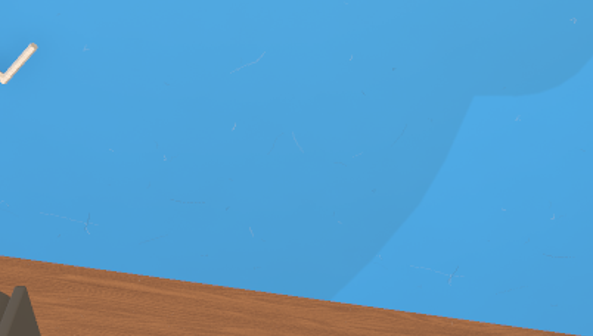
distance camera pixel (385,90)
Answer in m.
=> ~0.312 m.
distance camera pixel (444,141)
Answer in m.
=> ~0.331 m.
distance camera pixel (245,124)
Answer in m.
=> ~0.323 m.
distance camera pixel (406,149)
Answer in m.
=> ~0.333 m.
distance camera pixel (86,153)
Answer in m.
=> ~0.332 m.
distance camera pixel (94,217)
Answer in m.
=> ~0.358 m.
